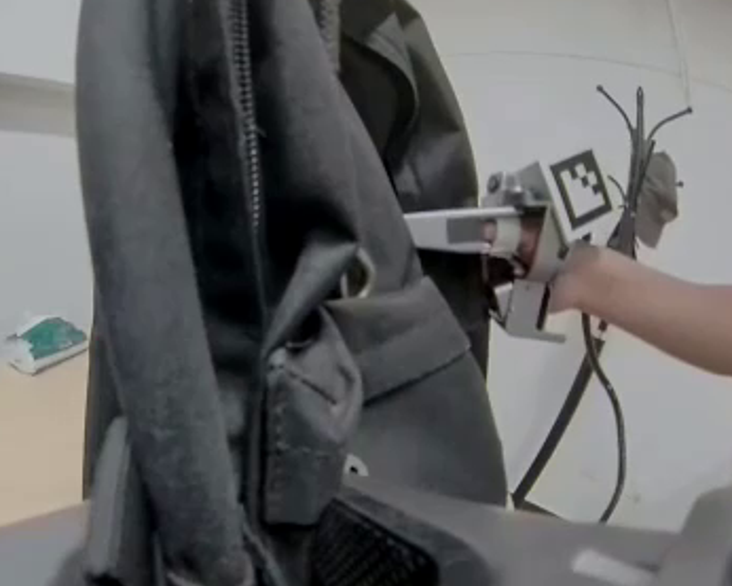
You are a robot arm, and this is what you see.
What distance is the spot at <58, 438> from the camera at? Tell me briefly.

0.263 m, roughly.

which of the spot at <66, 132> and the spot at <515, 98> does the camera see from farther away
Answer in a sentence.

The spot at <515, 98> is the farther one.

Between the spot at <500, 182> and the spot at <77, 358>, which is further from where the shot was taken? Answer in a sentence.

The spot at <77, 358> is further.

what depth is the spot at <68, 72> at
Tell me briefly.

About 0.617 m.

What's the camera's distance to the spot at <489, 147>? Answer in a sentence.

Its depth is about 1.388 m.

